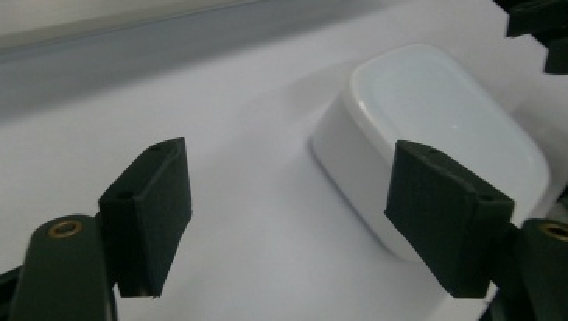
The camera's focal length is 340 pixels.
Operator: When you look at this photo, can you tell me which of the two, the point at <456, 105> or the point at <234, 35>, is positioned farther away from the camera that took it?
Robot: The point at <234, 35>.
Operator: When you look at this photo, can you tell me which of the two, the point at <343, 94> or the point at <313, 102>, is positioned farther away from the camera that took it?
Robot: The point at <313, 102>.
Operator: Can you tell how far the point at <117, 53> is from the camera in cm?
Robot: 22.2 cm.
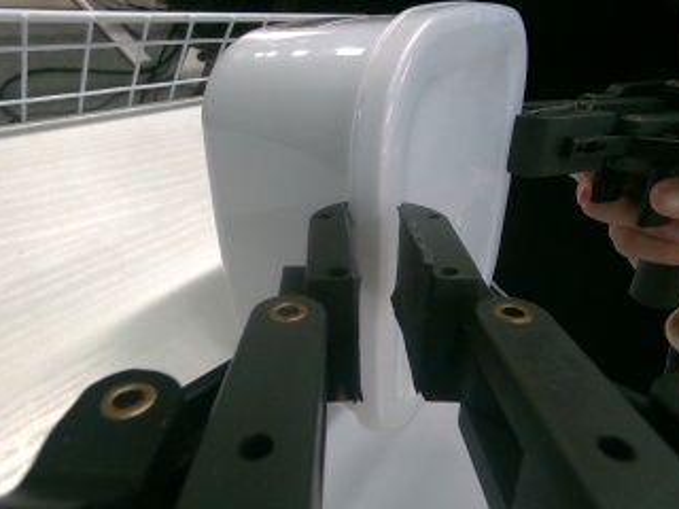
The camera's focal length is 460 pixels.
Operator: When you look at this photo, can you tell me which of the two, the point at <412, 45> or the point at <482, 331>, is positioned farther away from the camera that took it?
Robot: The point at <412, 45>.
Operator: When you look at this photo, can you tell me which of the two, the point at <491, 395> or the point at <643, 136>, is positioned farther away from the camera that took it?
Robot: The point at <643, 136>.
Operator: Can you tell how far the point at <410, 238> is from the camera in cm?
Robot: 10.1 cm.
